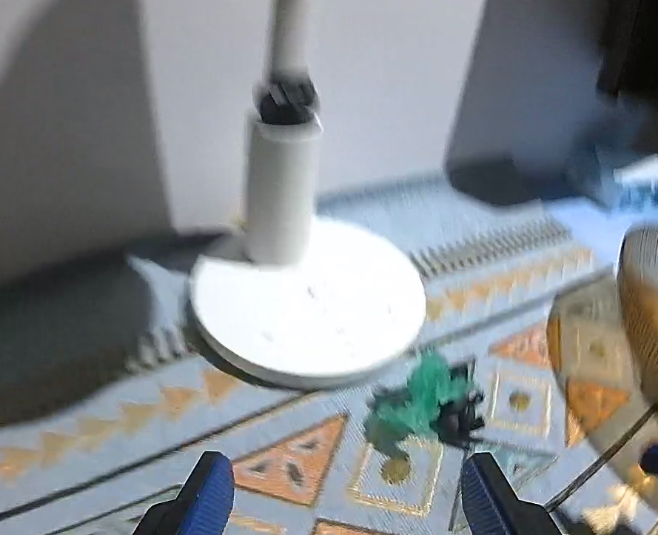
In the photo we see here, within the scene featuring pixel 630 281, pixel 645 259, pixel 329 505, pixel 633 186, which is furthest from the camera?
pixel 633 186

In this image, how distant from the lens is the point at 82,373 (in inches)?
9.73

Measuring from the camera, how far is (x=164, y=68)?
27.0cm

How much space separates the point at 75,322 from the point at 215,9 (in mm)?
229

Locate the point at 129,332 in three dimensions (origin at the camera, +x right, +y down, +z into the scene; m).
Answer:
(-0.132, 0.039, 0.278)

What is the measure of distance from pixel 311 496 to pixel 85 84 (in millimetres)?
280

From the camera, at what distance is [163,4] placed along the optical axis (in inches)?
9.57

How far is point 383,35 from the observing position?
0.332 metres

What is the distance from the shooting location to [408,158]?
426mm

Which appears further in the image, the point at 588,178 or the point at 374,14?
the point at 588,178

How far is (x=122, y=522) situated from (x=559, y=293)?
1.204 ft

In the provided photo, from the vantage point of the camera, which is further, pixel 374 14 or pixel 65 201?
pixel 374 14

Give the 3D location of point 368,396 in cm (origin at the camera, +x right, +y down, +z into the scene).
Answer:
(2.3, 7.4, 25.7)

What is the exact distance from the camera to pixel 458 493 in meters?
0.211

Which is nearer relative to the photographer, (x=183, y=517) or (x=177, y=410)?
(x=183, y=517)

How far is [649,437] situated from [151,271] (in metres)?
0.383

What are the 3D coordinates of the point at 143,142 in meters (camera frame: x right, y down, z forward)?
(-0.129, -0.091, 0.294)

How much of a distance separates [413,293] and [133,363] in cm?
18.9

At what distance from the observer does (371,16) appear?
31.6cm

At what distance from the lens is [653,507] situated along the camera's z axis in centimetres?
20.1

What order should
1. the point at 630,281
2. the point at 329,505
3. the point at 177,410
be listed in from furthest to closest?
the point at 630,281
the point at 177,410
the point at 329,505

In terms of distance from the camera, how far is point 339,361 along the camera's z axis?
0.256 meters

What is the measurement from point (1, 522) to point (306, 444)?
17.7cm
